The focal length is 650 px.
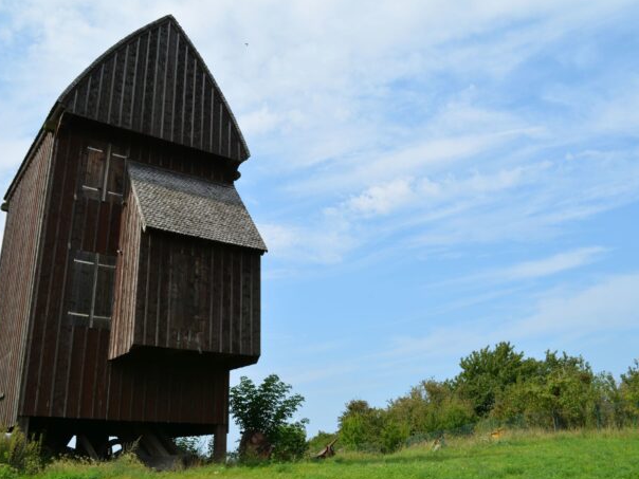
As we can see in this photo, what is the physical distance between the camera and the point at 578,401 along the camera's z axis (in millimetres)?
32783

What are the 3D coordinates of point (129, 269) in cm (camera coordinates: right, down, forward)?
(-539, 84, 1812)

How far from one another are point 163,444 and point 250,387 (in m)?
4.12

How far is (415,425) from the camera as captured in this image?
46665mm

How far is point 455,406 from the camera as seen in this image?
47596 millimetres

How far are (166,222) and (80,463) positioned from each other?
685 centimetres

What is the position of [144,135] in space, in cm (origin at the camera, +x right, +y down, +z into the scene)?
(-564, -334, 2058)

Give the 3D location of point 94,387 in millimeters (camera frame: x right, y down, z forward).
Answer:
(-6230, 4102, 17671)

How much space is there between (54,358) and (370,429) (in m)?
25.3

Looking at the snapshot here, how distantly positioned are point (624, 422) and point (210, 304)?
22661 mm

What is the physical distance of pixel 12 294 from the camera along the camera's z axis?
20.6 m

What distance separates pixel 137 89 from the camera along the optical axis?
2072 cm

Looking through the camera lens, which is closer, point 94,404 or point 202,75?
point 94,404

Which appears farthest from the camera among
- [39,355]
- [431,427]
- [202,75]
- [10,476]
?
[431,427]

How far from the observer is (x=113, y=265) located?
750 inches

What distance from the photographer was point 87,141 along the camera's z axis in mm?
19689

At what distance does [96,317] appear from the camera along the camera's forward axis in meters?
18.3

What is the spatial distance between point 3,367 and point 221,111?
10899mm

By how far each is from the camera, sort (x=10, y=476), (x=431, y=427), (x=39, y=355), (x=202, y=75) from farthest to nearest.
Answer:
(x=431, y=427) > (x=202, y=75) > (x=39, y=355) > (x=10, y=476)

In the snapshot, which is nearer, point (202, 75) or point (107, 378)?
point (107, 378)

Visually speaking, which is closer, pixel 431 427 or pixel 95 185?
pixel 95 185

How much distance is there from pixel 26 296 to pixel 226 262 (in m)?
5.74

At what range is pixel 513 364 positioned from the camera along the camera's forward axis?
5941 cm
